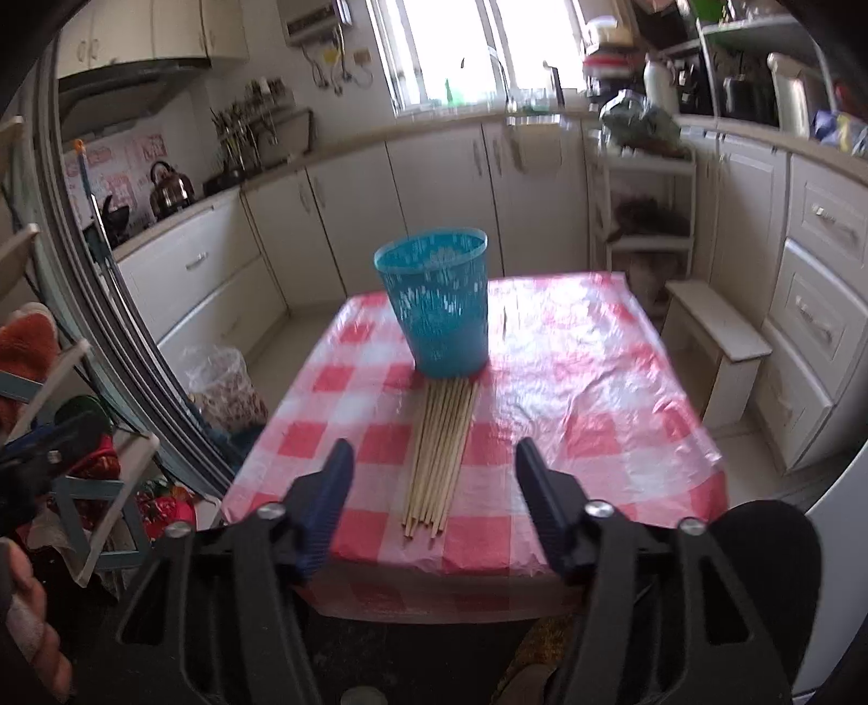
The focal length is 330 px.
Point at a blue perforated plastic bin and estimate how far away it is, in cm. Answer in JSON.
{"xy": [435, 277], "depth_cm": 31.2}
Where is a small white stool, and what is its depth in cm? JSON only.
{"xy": [715, 351], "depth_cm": 62.0}
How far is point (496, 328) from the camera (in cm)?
48.1
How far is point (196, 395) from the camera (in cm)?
86.4
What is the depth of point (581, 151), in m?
1.024
